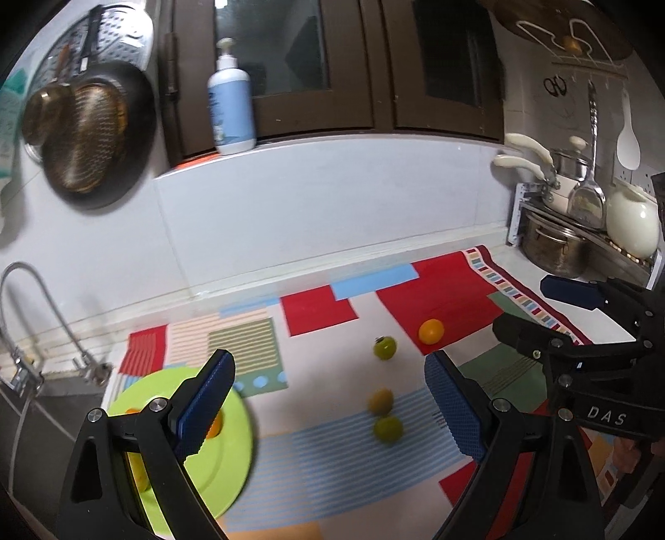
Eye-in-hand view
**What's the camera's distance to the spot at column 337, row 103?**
about 362 mm

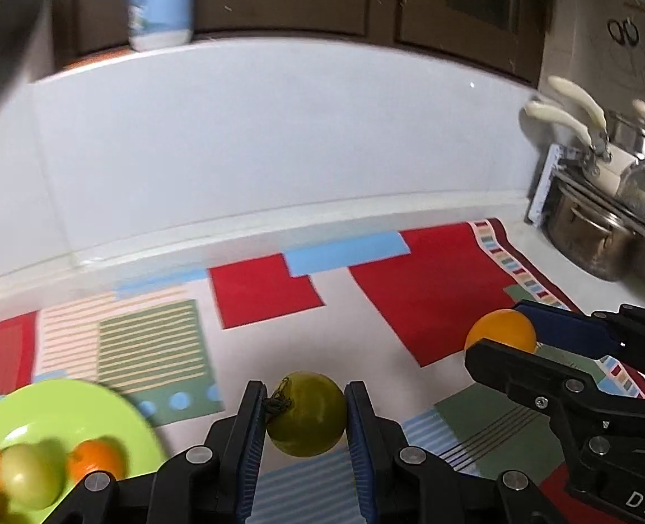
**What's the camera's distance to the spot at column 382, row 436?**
about 84 mm

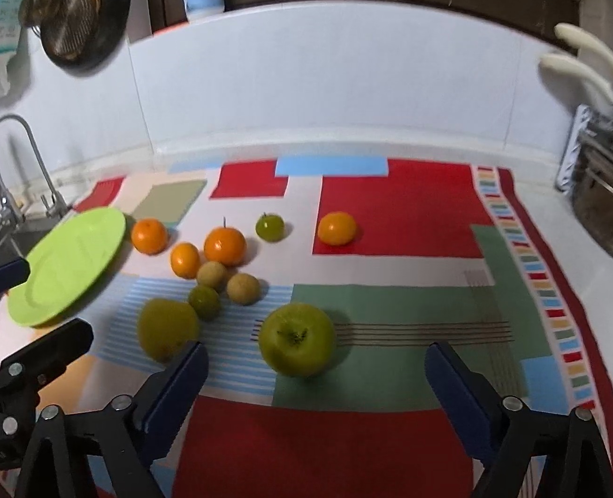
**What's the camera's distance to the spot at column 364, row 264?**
about 262 mm

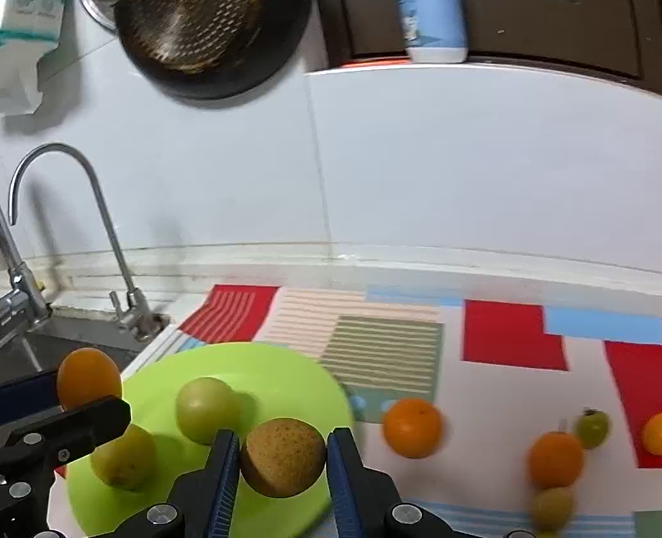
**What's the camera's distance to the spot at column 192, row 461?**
about 244 mm

